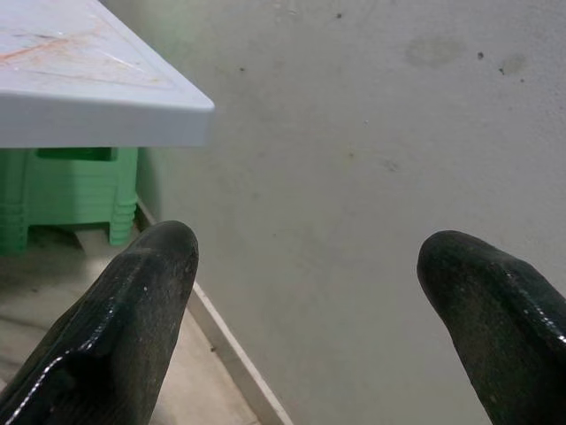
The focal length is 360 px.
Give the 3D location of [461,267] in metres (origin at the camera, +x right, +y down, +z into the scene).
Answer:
(0.041, 0.013, 0.083)

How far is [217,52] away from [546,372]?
0.88 metres

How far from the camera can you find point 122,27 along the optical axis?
0.49m

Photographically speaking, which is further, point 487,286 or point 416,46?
point 416,46

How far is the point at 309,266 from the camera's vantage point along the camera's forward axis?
2.315ft

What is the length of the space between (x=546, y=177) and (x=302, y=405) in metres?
0.65

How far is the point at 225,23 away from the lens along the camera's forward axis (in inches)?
31.11

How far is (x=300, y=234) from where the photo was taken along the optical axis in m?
0.71

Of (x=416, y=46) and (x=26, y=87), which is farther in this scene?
(x=416, y=46)

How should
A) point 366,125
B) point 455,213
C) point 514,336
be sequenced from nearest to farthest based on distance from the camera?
point 514,336
point 455,213
point 366,125

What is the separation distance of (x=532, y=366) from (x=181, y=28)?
101.1 cm

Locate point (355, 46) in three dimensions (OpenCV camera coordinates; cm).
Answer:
(11.2, -26.5, 57.6)

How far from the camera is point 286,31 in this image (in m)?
0.67

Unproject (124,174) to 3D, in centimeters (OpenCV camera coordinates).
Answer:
(-43.8, -9.9, 97.0)

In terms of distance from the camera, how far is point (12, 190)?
33.58 inches

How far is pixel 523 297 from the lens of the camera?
0.07 m

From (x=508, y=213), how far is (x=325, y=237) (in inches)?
11.89

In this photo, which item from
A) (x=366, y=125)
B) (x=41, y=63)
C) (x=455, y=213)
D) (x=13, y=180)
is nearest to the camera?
(x=41, y=63)

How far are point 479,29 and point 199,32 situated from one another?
0.64m

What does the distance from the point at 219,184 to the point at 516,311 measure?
83.3cm

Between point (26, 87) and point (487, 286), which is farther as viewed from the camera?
point (26, 87)

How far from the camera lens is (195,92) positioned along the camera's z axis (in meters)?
0.40

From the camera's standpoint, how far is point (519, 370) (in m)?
0.07
